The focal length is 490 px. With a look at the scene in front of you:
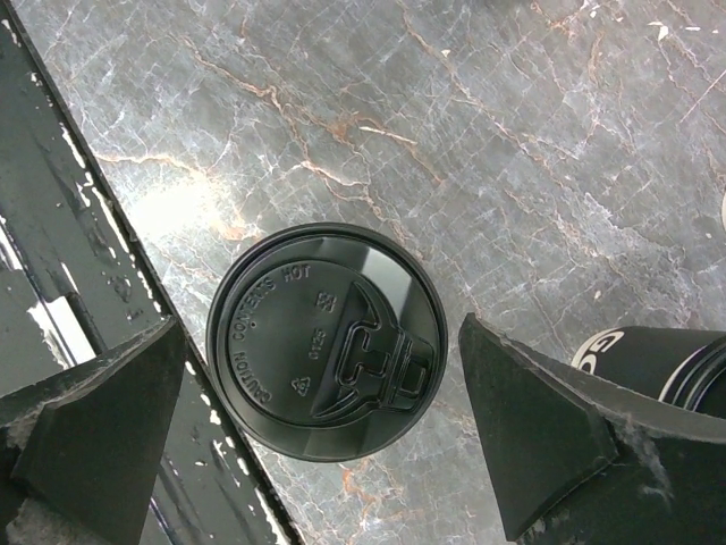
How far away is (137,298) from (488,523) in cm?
25.1

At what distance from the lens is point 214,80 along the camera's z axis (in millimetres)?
284

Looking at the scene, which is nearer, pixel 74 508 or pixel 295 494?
pixel 74 508

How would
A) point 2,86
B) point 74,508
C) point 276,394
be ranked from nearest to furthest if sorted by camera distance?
point 74,508 → point 276,394 → point 2,86

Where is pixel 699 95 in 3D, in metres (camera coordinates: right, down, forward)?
(0.198, -0.104, 0.303)

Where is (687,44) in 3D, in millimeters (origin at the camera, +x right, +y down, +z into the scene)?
(191, -134, 302)

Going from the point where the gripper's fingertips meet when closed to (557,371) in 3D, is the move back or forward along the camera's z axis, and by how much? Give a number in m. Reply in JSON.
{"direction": "back", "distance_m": 0.046}

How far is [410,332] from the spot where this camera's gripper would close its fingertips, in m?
0.034

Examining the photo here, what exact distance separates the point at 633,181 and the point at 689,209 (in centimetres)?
3.7

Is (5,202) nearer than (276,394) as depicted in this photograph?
No

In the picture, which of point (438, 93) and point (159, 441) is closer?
point (159, 441)

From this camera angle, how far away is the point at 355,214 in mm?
291

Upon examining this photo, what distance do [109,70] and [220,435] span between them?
0.745 ft

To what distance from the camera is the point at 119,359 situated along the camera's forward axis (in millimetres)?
103

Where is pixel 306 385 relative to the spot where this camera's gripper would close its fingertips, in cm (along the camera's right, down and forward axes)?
(-0.7, 2.2, 2.1)

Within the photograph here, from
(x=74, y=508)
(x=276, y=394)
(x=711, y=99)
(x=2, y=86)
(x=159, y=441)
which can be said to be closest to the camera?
(x=74, y=508)

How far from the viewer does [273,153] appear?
287 millimetres

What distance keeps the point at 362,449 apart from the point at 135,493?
8.2 cm

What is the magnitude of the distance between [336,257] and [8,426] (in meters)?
0.114

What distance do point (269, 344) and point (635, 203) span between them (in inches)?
9.62

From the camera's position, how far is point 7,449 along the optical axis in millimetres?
63

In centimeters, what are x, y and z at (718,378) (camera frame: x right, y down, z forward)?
(13.1, 3.9, 19.0)

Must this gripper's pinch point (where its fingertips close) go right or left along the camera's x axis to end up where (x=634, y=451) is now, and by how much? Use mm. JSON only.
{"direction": "right", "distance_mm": 50}

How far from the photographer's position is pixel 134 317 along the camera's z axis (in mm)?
283

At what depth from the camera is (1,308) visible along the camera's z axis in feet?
0.897

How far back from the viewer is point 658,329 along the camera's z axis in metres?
0.258

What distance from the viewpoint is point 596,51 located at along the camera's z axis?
0.299 meters
